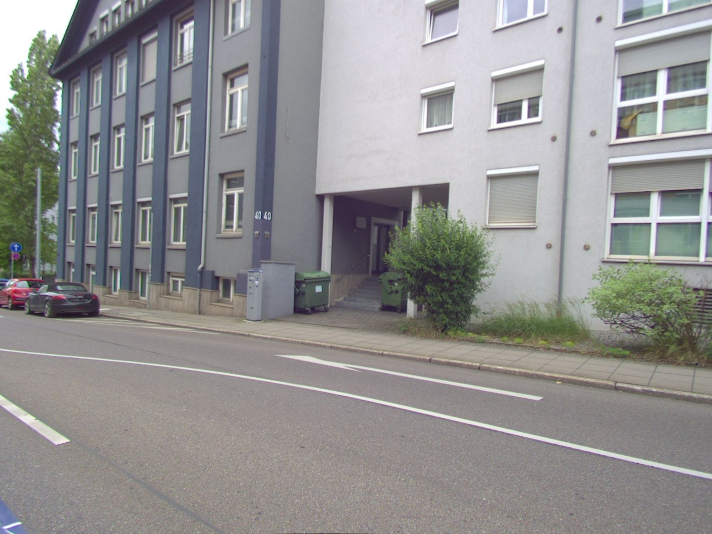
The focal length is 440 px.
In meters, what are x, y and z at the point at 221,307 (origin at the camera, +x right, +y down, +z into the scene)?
(-4.95, 1.45, 16.05)

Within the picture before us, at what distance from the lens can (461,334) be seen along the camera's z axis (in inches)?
424

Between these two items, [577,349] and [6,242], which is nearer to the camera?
[577,349]

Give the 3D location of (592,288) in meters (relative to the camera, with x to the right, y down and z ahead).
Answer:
(5.77, 0.50, 11.25)

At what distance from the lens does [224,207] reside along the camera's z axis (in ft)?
55.1

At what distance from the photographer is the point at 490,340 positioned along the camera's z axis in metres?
10.3

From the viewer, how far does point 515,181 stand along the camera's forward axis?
12.5m

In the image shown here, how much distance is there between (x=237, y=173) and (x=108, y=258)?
434 inches

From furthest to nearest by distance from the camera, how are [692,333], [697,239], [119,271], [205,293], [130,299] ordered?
1. [119,271]
2. [130,299]
3. [205,293]
4. [697,239]
5. [692,333]

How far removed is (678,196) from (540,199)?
2.84m

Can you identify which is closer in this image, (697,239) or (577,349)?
(577,349)

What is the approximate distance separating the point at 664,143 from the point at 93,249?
25326 mm

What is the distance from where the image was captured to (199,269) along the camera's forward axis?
55.4 ft

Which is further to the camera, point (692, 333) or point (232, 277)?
point (232, 277)

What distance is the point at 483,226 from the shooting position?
38.2 ft

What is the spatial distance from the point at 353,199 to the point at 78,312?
38.3 feet

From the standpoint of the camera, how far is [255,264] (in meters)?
15.0

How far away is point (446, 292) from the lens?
10.7m

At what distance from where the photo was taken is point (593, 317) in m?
11.2

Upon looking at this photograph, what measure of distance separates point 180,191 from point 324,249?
673cm

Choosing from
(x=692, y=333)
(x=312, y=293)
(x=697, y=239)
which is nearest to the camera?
(x=692, y=333)

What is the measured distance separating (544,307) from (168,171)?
15.6 metres

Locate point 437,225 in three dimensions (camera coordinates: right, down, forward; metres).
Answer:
(1.92, -0.95, 10.72)
